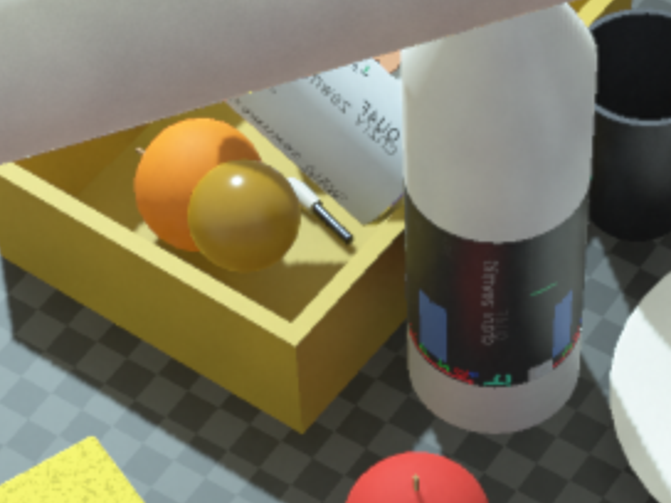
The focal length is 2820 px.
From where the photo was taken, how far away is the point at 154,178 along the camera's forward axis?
1451mm

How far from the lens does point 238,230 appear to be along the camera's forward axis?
139.5cm

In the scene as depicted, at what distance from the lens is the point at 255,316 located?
1375mm

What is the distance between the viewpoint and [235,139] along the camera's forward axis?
1460 millimetres

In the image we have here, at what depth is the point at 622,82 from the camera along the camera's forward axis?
58.24 inches

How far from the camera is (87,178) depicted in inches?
59.87
